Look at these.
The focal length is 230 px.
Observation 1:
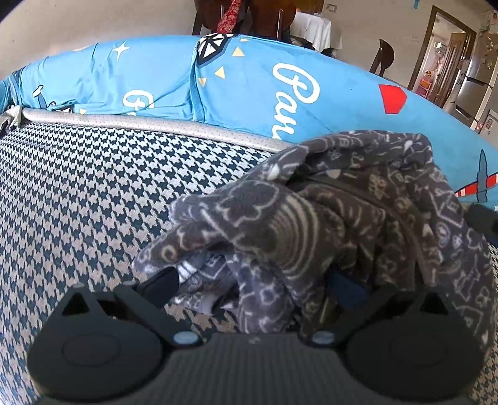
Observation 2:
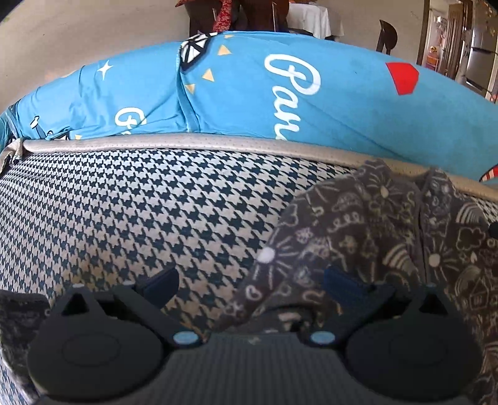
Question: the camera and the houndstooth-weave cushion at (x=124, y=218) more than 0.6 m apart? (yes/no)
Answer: No

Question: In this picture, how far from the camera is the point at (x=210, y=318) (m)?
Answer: 0.182 m

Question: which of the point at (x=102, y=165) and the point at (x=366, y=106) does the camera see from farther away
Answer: The point at (x=102, y=165)

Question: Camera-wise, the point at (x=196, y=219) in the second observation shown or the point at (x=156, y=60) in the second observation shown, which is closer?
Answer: The point at (x=196, y=219) in the second observation shown

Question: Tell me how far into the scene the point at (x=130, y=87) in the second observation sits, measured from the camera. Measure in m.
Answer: 0.326 m

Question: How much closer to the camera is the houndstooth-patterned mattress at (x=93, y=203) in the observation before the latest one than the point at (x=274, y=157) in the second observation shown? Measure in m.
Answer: 0.070 m

